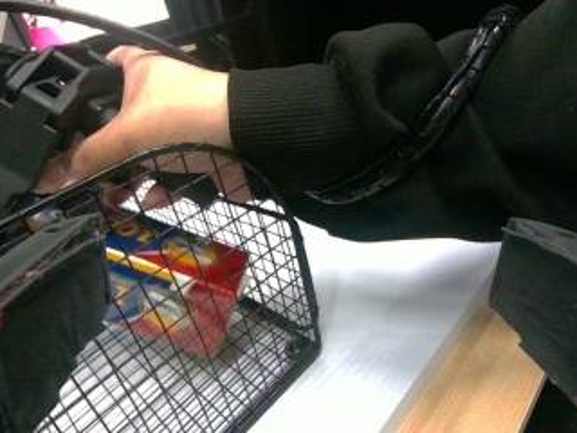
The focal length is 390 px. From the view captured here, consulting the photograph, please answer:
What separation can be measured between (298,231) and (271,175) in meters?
0.04

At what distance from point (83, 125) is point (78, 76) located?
2.6cm

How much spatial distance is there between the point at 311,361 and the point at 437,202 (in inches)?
4.93

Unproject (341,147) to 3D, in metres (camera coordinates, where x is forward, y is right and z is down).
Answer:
(0.182, 0.024, -0.032)

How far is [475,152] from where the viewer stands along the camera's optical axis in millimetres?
183

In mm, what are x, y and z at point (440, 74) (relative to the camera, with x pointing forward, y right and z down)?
(183, 69, -65)

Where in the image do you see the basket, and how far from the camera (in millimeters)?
(240,168), 193 millimeters

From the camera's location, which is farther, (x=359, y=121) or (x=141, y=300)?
(x=141, y=300)

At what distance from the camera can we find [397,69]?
0.18m

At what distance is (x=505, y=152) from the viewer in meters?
0.18

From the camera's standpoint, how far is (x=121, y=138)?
0.18 metres

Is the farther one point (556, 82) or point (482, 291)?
point (482, 291)

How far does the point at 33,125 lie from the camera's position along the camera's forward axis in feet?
0.56

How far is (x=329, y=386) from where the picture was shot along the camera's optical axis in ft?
0.76

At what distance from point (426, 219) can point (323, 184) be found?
5.4 cm

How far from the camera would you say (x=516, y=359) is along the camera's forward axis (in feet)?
0.80

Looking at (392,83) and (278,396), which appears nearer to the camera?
(392,83)

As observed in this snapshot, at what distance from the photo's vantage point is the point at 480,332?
0.873 feet
